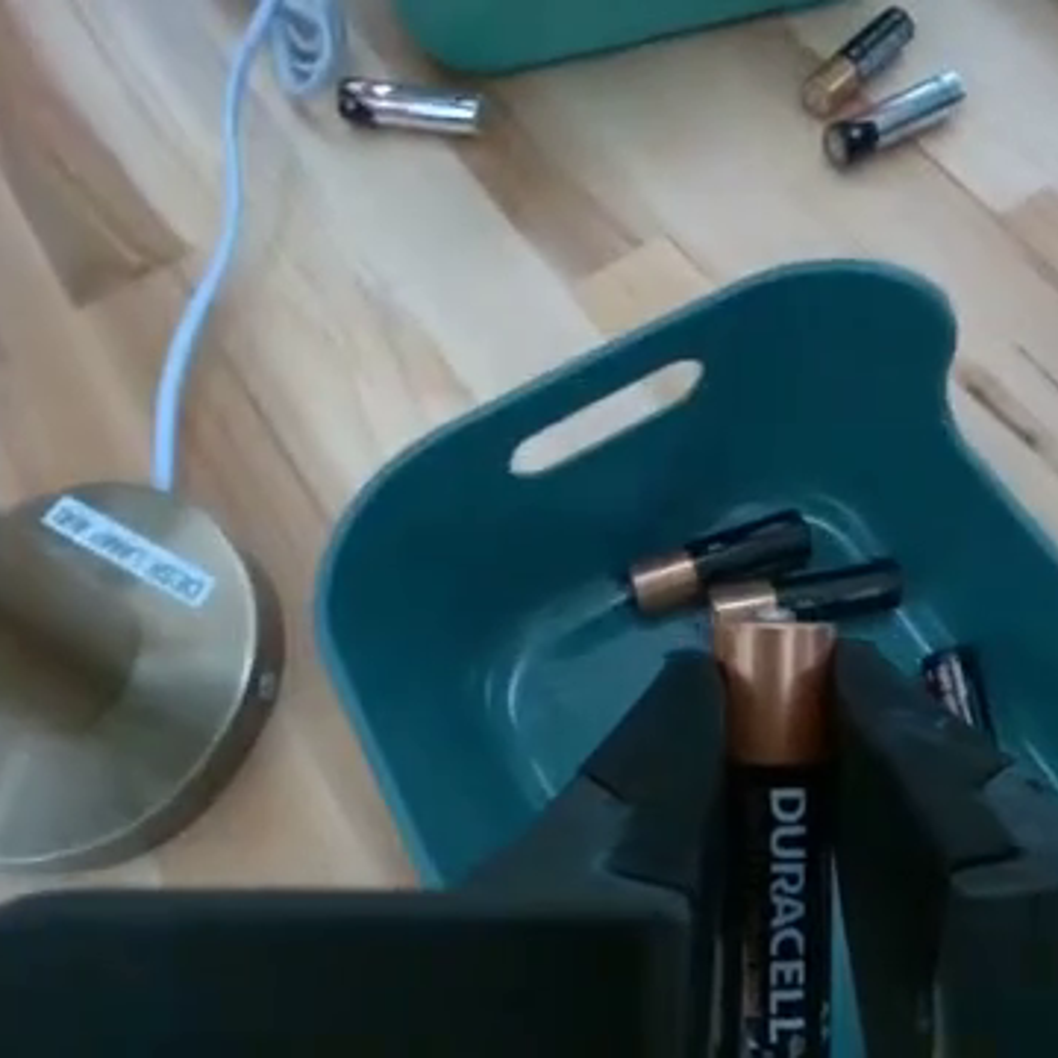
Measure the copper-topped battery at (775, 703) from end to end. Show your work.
Actual size ≈ 1.4 cm
Edge pixels: (775, 621), (775, 765)
Size in pixels = 765 - 621 = 144 px
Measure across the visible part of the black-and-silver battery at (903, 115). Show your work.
Actual size ≈ 5.2 cm
Edge pixels: (826, 152), (961, 88)
Size in pixels = √((961 - 826)² + (152 - 88)²) = 149 px
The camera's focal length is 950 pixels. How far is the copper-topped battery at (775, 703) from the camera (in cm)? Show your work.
Distance from the camera = focal length × actual size / size in pixels = 950 × 1.4 / 144 = 9.2 cm
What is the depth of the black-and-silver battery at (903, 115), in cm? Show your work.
Distance from the camera = focal length × actual size / size in pixels = 950 × 5.2 / 149 = 33.2 cm
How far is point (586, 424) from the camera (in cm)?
27.7
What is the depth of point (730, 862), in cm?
9.0
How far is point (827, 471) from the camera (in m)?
0.249
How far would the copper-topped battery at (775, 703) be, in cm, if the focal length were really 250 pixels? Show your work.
Distance from the camera = focal length × actual size / size in pixels = 250 × 1.4 / 144 = 2.4 cm
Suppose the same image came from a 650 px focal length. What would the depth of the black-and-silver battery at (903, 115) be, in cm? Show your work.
Distance from the camera = focal length × actual size / size in pixels = 650 × 5.2 / 149 = 22.7 cm
